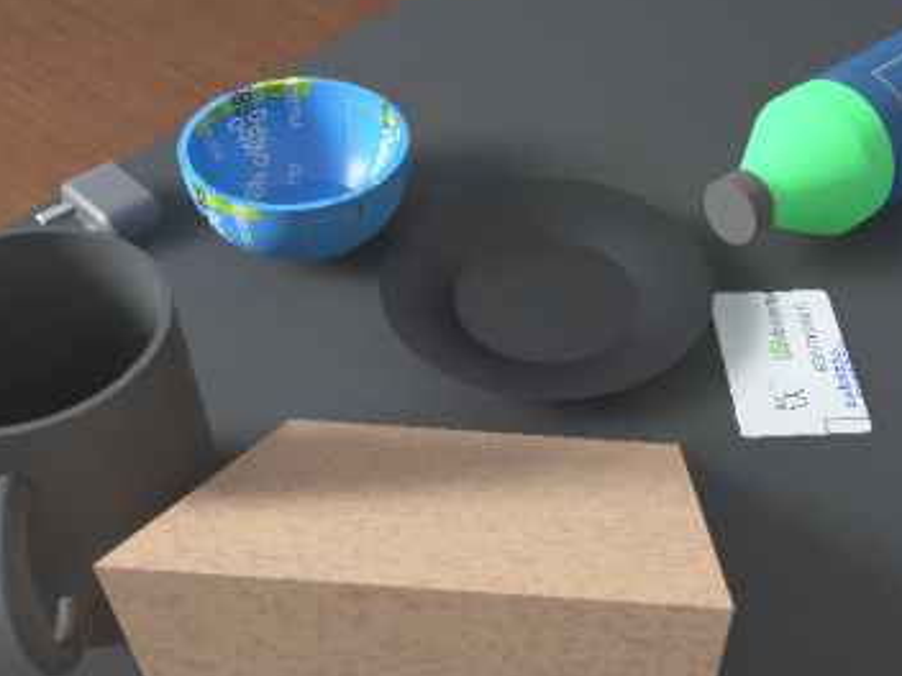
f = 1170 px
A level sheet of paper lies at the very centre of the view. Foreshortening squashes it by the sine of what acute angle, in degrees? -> 44°.
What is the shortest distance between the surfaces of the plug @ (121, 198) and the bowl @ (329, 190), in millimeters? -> 20mm.
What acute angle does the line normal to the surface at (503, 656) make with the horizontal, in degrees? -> 0°.
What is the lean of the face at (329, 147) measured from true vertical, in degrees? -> 32°.
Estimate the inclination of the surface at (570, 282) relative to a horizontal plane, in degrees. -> 0°.
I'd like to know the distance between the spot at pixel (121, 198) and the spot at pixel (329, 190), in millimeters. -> 94mm.
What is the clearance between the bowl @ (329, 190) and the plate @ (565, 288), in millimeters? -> 7mm.
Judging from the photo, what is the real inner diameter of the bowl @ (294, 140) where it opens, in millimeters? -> 92mm.
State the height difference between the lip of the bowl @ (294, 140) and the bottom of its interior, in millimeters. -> 42mm.
